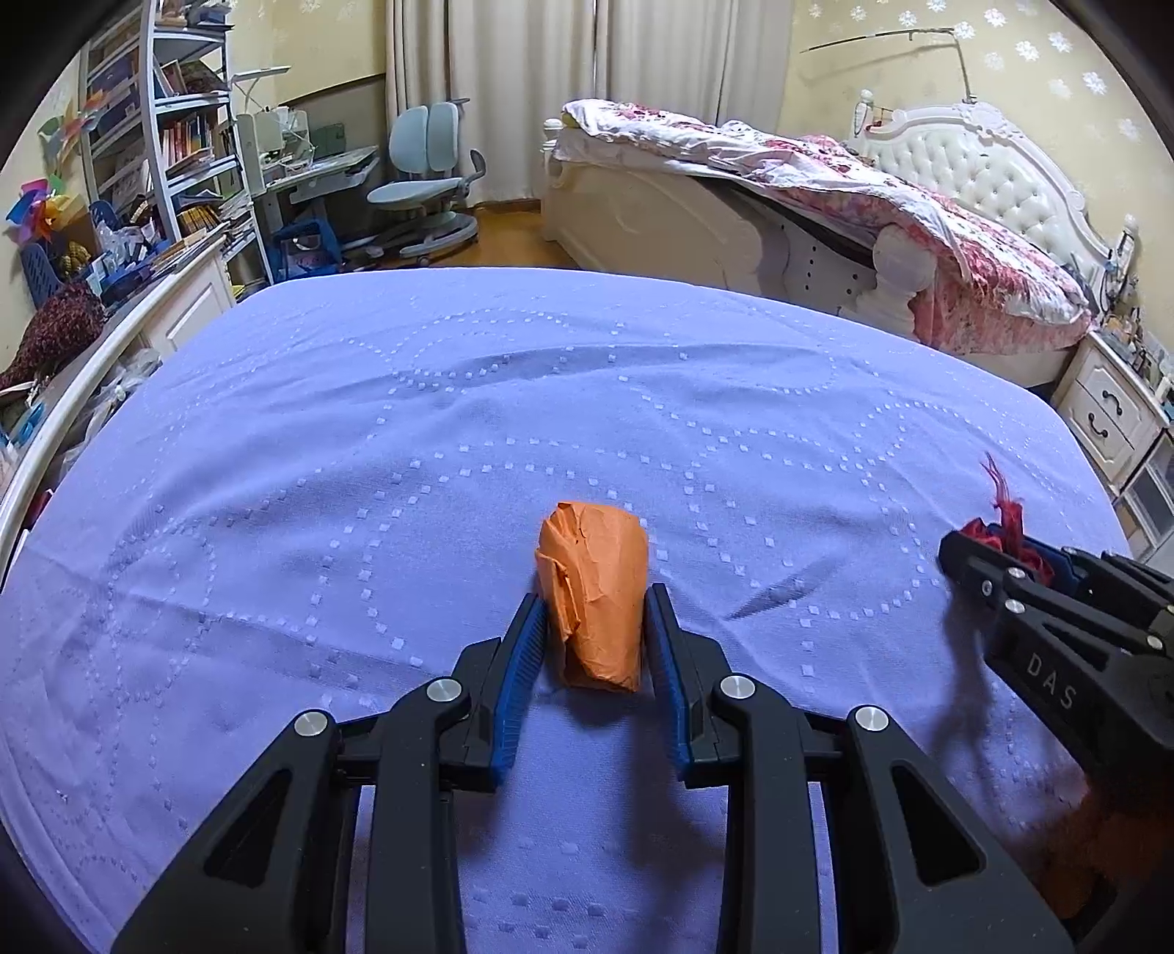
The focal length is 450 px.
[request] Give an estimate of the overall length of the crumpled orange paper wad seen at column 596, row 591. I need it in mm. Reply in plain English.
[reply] Based on the photo, the length of the crumpled orange paper wad seen at column 596, row 591 is estimated at 50 mm.
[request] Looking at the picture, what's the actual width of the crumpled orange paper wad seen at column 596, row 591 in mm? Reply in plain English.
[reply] From the image, the width of the crumpled orange paper wad seen at column 596, row 591 is estimated at 27 mm.
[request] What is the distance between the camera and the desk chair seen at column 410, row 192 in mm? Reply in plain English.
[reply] The desk chair seen at column 410, row 192 lies at roughly 1547 mm from the camera.
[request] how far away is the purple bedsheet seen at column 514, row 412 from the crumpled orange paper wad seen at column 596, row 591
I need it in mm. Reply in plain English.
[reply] Between the crumpled orange paper wad seen at column 596, row 591 and the purple bedsheet seen at column 514, row 412, the distance is 103 mm.
